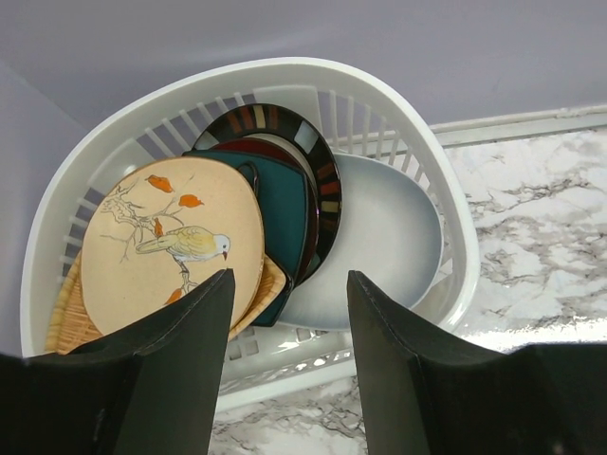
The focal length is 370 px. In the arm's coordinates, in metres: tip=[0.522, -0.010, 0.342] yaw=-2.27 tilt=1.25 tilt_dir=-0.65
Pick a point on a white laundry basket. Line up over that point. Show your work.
White laundry basket: at (361, 116)
Going straight down, the gripper lands at: (337, 344)
Offset right in the image ≈ 0.039 m
Offset up in the image ≈ 0.219 m
Image right, in the arm's axes = (cos(yaw), sin(yaw)) = (cos(-2.27), sin(-2.27)) = (-0.644, -0.765)
Image up, in the arm's axes = (-sin(yaw), cos(yaw)) = (0.765, -0.644)
Move = offset right × image right + offset up × image up = 0.039 × (-0.644, -0.765) + 0.219 × (0.765, -0.644) = (0.142, -0.171) m
Target = tip + move = (0.522, -0.010) + (0.142, -0.171) = (0.664, -0.181) m
Length of the move = √(0.142² + (-0.171)²) = 0.222 m
Lined up already (within 0.02 m)? 0.222 ≥ 0.02, so no
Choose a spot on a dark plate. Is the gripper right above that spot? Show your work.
Dark plate: at (275, 123)
Going straight down, the gripper lands at: (337, 344)
Offset right in the image ≈ -0.056 m
Offset up in the image ≈ 0.230 m
Image right, in the arm's axes = (cos(yaw), sin(yaw)) = (cos(-2.27), sin(-2.27)) = (-0.644, -0.765)
Image up, in the arm's axes = (-sin(yaw), cos(yaw)) = (0.765, -0.644)
Move = offset right × image right + offset up × image up = -0.056 × (-0.644, -0.765) + 0.230 × (0.765, -0.644) = (0.212, -0.105) m
Target = tip + move = (0.522, -0.010) + (0.212, -0.105) = (0.734, -0.115) m
Length of the move = √(0.212² + (-0.105)²) = 0.237 m
Lined up (within 0.02 m)? 0.237 ≥ 0.02, so no
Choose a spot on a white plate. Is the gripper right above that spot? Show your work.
White plate: at (389, 239)
Going straight down, the gripper lands at: (337, 344)
Offset right in the image ≈ 0.063 m
Offset up in the image ≈ 0.100 m
Image right, in the arm's axes = (cos(yaw), sin(yaw)) = (cos(-2.27), sin(-2.27)) = (-0.644, -0.765)
Image up, in the arm's axes = (-sin(yaw), cos(yaw)) = (0.765, -0.644)
Move = offset right × image right + offset up × image up = 0.063 × (-0.644, -0.765) + 0.100 × (0.765, -0.644) = (0.036, -0.113) m
Target = tip + move = (0.522, -0.010) + (0.036, -0.113) = (0.558, -0.123) m
Length of the move = √(0.036² + (-0.113)²) = 0.119 m
Lined up (within 0.02 m)? 0.119 ≥ 0.02, so no
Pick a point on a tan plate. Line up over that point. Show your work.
Tan plate: at (180, 220)
Going straight down, the gripper lands at: (337, 344)
Offset right in the image ≈ -0.152 m
Offset up in the image ≈ 0.116 m
Image right, in the arm's axes = (cos(yaw), sin(yaw)) = (cos(-2.27), sin(-2.27)) = (-0.644, -0.765)
Image up, in the arm's axes = (-sin(yaw), cos(yaw)) = (0.765, -0.644)
Move = offset right × image right + offset up × image up = -0.152 × (-0.644, -0.765) + 0.116 × (0.765, -0.644) = (0.187, 0.042) m
Target = tip + move = (0.522, -0.010) + (0.187, 0.042) = (0.709, 0.032) m
Length of the move = √(0.187² + 0.042²) = 0.192 m
Lined up already (within 0.02 m)? 0.192 ≥ 0.02, so no
